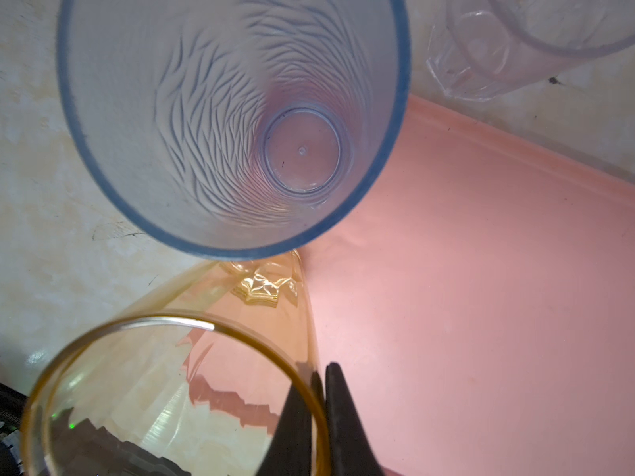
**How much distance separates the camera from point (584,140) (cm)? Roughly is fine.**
18

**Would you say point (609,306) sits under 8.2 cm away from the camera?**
no

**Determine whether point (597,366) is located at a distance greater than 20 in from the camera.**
no

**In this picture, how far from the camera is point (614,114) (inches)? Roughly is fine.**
7

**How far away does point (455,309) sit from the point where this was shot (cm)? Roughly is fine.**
21

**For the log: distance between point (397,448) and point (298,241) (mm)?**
244

